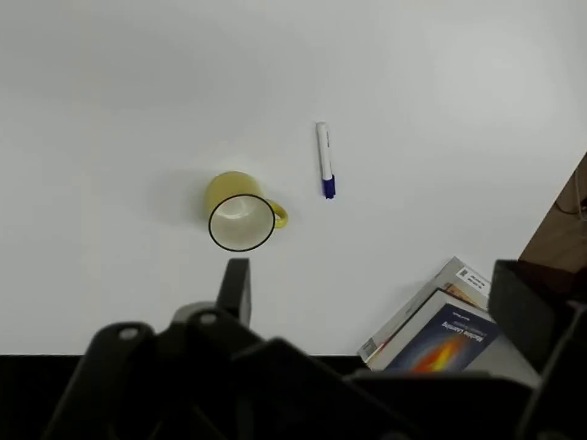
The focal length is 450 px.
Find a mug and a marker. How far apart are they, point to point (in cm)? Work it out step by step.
Mug: at (244, 216), depth ≈ 71.9 cm
Marker: at (328, 179), depth ≈ 72.7 cm
Difference in the image plane ≈ 14.8 cm
Depth difference = 72.7 − 71.9 = 0.8 cm
Straight-line distance = √(difference in the image plane² + depth difference²) = √(14.8² + 0.8²) = 14.8 cm
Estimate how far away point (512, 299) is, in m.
0.145
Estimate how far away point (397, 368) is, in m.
0.954
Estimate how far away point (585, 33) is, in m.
0.720
